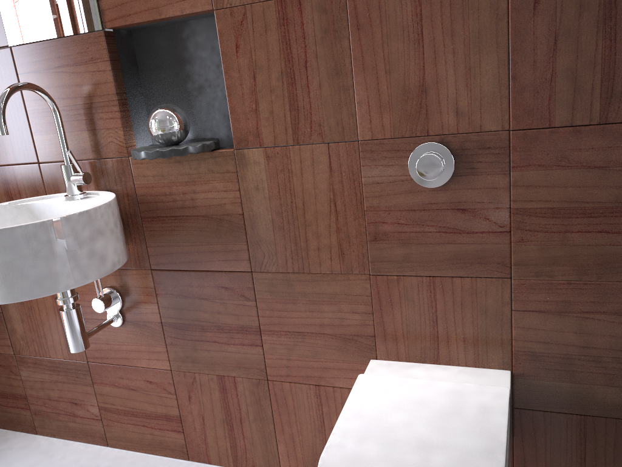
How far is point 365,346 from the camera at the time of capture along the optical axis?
1346mm

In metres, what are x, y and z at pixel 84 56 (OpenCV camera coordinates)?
(-0.58, -0.45, 1.38)

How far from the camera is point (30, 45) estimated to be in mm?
1432

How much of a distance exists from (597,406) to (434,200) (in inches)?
22.6

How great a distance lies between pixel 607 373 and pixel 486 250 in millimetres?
362

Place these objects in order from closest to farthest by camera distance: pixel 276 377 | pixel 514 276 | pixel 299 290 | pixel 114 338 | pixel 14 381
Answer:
pixel 514 276 < pixel 299 290 < pixel 276 377 < pixel 114 338 < pixel 14 381

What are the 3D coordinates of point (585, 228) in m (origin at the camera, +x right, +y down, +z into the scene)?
(0.55, -0.01, 1.08)

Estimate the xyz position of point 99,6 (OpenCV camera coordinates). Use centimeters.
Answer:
(-52, -56, 133)

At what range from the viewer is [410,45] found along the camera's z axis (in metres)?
1.10

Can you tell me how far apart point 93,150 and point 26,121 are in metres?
0.23

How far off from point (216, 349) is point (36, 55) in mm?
930

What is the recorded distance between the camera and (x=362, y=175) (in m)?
1.22

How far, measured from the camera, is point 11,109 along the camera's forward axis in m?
1.52

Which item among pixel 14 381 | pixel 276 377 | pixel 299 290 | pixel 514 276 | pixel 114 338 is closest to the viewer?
pixel 514 276

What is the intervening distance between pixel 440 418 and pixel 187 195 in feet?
2.67

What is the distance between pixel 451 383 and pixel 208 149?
0.78 metres

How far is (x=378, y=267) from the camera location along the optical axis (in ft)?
4.16

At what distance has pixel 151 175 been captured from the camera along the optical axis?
1.42 m

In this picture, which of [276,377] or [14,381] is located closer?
[276,377]

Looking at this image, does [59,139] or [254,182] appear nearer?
[254,182]

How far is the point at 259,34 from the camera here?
1208mm

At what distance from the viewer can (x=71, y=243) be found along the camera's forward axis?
1204 millimetres

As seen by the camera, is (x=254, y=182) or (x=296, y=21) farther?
(x=254, y=182)
